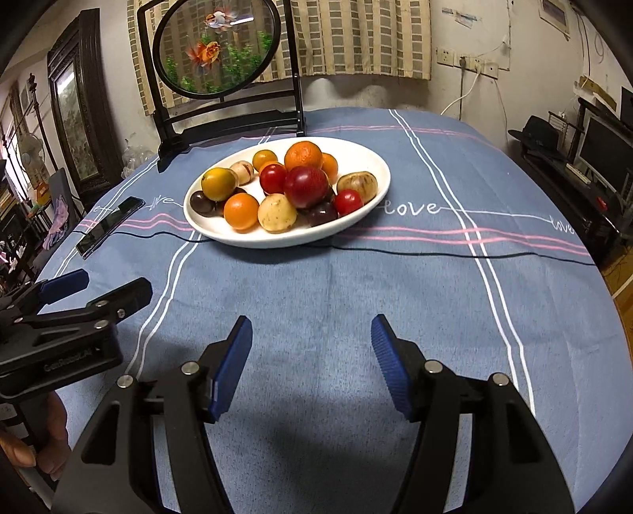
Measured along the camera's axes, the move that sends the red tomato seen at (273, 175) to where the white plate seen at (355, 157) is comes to 9.9 cm to the right, 6.1 cm up and 9.4 cm forward.
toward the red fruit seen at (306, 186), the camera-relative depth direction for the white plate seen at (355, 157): closer
